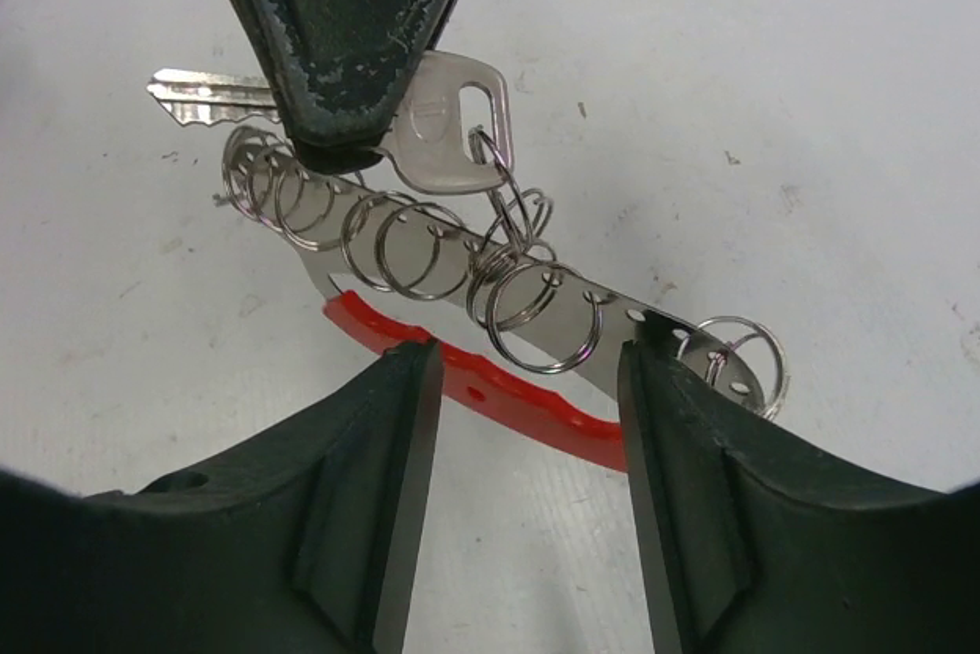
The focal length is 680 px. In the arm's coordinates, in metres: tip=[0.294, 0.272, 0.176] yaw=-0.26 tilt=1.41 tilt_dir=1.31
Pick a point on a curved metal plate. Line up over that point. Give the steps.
Curved metal plate: at (574, 321)
Spot straight below the gripper: (523, 517)
Gap right in the image ≈ 0.009 m
Gap up in the image ≈ 0.005 m
Image right, in the arm's axes = (cos(yaw), sin(yaw)) = (cos(-0.26), sin(-0.26)) = (0.966, -0.257)
Image up, in the arm's axes = (-sin(yaw), cos(yaw)) = (0.257, 0.966)
Move = gap right · image right + gap up · image up = 0.009 · (0.966, -0.257) + 0.005 · (0.257, 0.966) = (0.010, 0.003) m
Goal = tip + move = (0.294, 0.272) + (0.010, 0.003) = (0.304, 0.275) m
Distance to move = √(0.010² + 0.003²) = 0.010 m
Lined up before the move (within 0.02 m)? 0.010 < 0.02, so yes
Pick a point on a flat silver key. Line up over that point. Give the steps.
Flat silver key: at (440, 135)
Spot straight below the gripper: (523, 517)
Gap right in the image ≈ -0.014 m
Gap up in the image ≈ 0.012 m
Image right, in the arm's axes = (cos(yaw), sin(yaw)) = (cos(-0.26), sin(-0.26)) = (0.966, -0.257)
Image up, in the arm's axes = (-sin(yaw), cos(yaw)) = (0.257, 0.966)
Move = gap right · image right + gap up · image up = -0.014 · (0.966, -0.257) + 0.012 · (0.257, 0.966) = (-0.010, 0.015) m
Goal = tip + move = (0.294, 0.272) + (-0.010, 0.015) = (0.284, 0.287) m
Distance to move = √((-0.010)² + 0.015²) = 0.018 m
Lined up before the move (within 0.02 m)? 0.018 < 0.02, so yes
